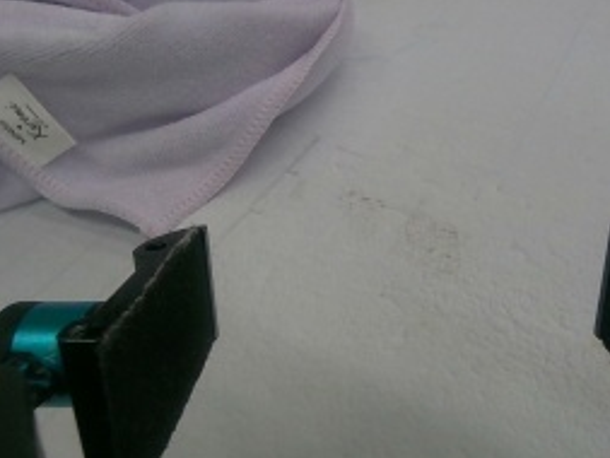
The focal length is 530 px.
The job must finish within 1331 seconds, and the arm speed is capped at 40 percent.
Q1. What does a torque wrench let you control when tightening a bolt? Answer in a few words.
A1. How much torque is applied

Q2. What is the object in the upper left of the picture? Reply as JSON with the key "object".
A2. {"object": "light purple cloth"}

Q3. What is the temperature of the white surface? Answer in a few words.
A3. Can't tell from a photo.

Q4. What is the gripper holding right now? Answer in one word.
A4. Nothing

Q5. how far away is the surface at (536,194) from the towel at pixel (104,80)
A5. 16 cm

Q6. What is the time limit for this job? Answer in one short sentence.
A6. The time limit is 1331 seconds.

